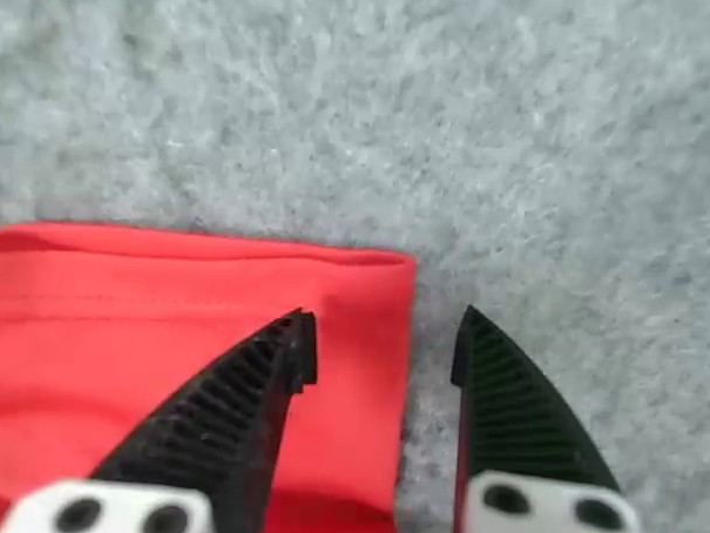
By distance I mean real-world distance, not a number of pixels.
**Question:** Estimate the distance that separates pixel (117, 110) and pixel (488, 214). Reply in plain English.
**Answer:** Close to 0.089 m.

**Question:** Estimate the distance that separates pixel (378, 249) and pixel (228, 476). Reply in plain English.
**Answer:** Close to 0.066 m.

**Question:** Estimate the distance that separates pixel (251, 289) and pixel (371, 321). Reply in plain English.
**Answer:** Close to 0.032 m.

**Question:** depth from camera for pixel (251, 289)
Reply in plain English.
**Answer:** Its depth is about 0.133 m.

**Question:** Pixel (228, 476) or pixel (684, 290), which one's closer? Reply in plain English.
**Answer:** Pixel (228, 476) sits closer.

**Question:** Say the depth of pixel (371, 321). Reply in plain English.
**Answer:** Depth: 0.139 m.

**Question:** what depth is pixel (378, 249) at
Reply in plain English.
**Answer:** I'd estimate 0.132 m.

